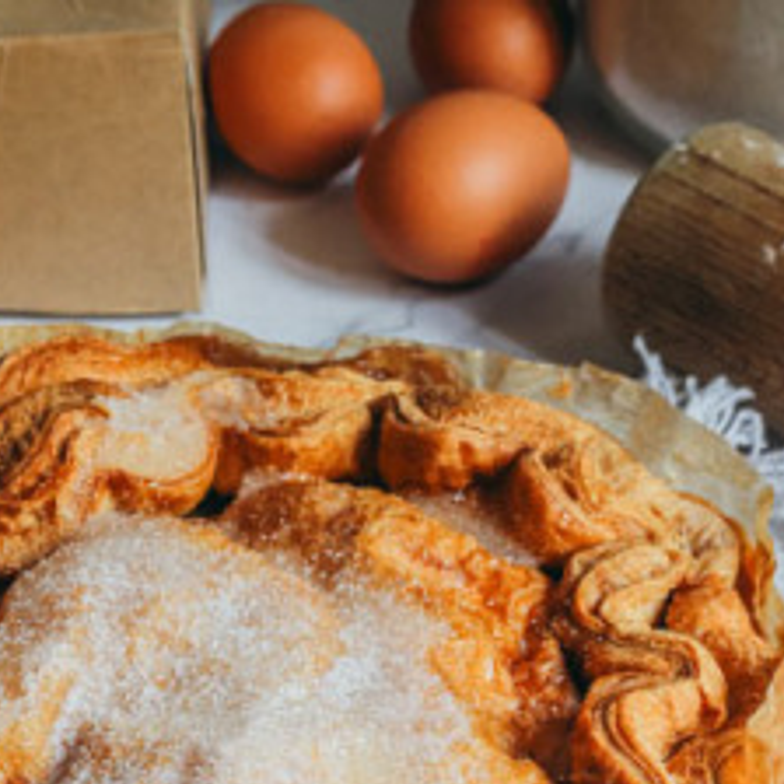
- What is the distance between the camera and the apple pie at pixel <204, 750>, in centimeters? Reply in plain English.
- Seen from the camera, the apple pie at pixel <204, 750> lies at a depth of 55.5 cm.
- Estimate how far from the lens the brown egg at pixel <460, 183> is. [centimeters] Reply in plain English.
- The distance from the camera to the brown egg at pixel <460, 183> is 75.9 cm.
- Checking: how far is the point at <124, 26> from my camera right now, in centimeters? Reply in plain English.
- The point at <124, 26> sits 71.7 cm from the camera.
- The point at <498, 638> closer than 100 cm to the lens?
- yes
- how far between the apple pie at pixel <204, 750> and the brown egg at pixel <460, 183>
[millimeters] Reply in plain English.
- Between the apple pie at pixel <204, 750> and the brown egg at pixel <460, 183>, the distance is 258 mm.
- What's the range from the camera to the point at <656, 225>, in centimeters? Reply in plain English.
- The point at <656, 225> appears at a camera distance of 73.4 cm.
